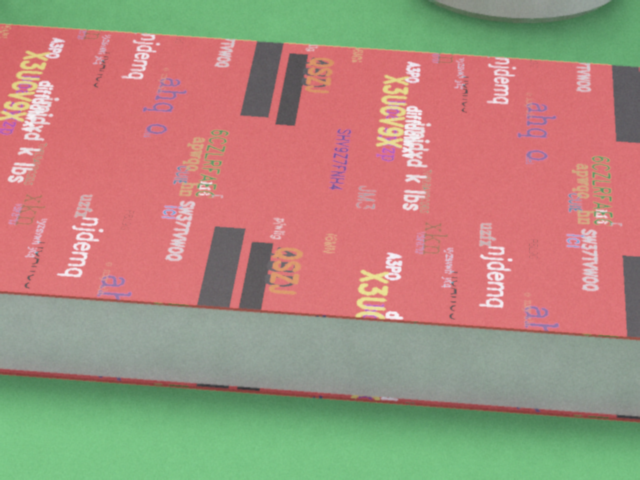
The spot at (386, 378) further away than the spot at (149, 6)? no
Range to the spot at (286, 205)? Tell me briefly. The depth is 677 mm.
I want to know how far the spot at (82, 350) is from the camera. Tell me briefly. 644 mm or so.
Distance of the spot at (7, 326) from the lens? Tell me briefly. It's about 642 mm away.
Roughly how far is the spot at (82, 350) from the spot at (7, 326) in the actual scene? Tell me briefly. About 22 mm, straight-line.
